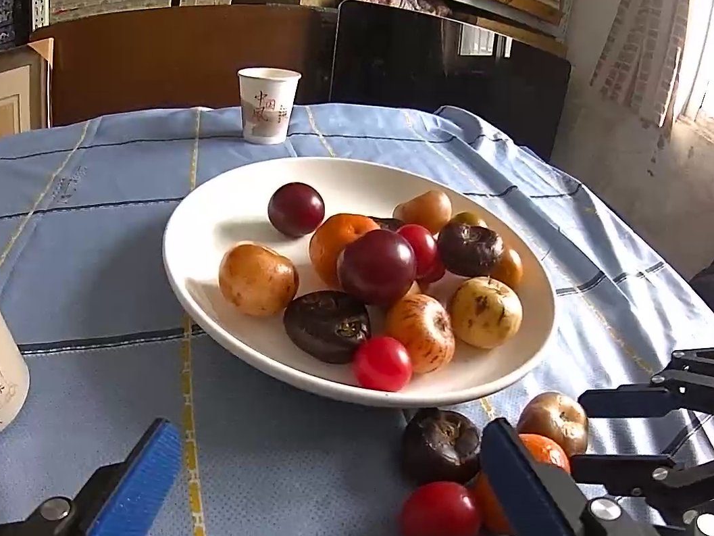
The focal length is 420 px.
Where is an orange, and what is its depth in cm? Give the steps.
Location: (337, 229)
Endpoints: (318, 272), (356, 214)
Apparent span = √((356 − 318)² + (272 − 214)²) = 69 px
Physical span ≈ 4.2 cm
Depth = focal length × physical span ÷ apparent span = 420 × 4.2 ÷ 69 = 25.6 cm
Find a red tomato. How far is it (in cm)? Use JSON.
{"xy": [438, 519], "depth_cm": 14.1}
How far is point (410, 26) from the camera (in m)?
1.036
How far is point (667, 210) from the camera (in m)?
1.084
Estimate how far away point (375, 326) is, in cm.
21.7
